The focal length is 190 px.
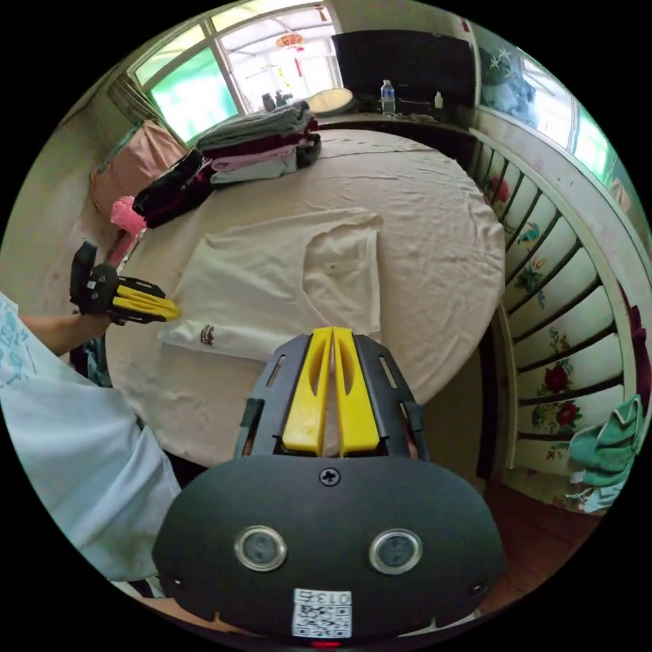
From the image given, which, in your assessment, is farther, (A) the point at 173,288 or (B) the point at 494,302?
(A) the point at 173,288

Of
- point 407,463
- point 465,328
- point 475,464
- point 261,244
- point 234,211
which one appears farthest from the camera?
point 475,464

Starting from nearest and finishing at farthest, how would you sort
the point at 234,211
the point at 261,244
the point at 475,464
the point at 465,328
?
the point at 465,328, the point at 261,244, the point at 234,211, the point at 475,464

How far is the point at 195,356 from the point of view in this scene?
32.8 cm

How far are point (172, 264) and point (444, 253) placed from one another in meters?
0.739

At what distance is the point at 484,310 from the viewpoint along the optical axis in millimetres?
268

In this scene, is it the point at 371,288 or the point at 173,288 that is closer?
the point at 371,288

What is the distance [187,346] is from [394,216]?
54.2 cm

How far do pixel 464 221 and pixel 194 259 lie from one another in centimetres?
72.6

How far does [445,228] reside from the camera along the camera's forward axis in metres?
0.346

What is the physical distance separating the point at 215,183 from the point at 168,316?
653 millimetres

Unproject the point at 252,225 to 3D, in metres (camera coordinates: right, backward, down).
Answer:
(-0.204, -0.445, -0.290)

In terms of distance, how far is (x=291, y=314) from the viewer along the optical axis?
31.8 cm

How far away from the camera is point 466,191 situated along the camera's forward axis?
393 mm

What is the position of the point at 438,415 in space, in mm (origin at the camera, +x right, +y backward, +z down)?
(716, -1038, 535)

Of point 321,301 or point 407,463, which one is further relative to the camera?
point 321,301

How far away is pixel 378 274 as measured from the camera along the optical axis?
32.5 centimetres

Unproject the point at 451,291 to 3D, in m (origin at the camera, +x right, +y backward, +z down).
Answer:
(0.220, -0.292, -0.072)

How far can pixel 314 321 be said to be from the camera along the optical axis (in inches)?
12.02

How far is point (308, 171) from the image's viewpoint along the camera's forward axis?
535mm

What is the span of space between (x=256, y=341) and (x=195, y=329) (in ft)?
0.496

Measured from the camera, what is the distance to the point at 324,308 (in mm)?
312

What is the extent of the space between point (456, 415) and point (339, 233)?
1288 millimetres
